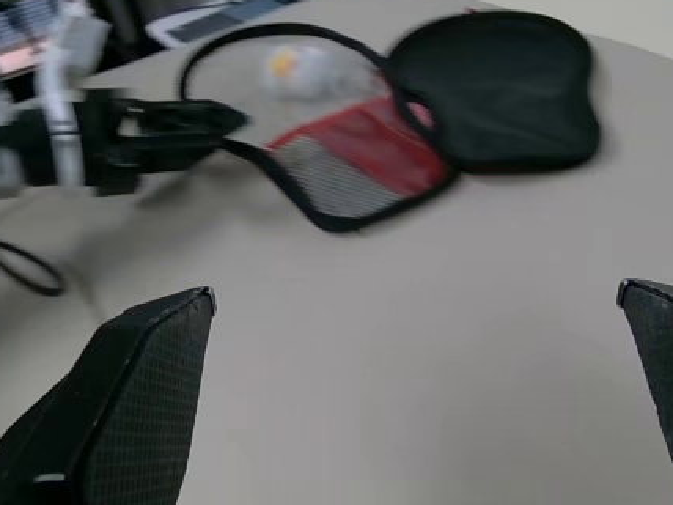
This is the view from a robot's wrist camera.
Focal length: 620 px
1. What's the depth of the point at [0, 206] in this frame?
48.8 centimetres
2. Estimate the camera's range to the point at [555, 117].
45.0 centimetres
3. Tell me the distance between the camera and the point at [590, 90].
47.6 centimetres
4. what depth is the point at [40, 136] at
39.9 centimetres
5. How far does the point at [88, 58] lie from the point of view of this shot?
41.9 centimetres
6. What's the camera's distance to the point at [96, 151]?
40.1 centimetres
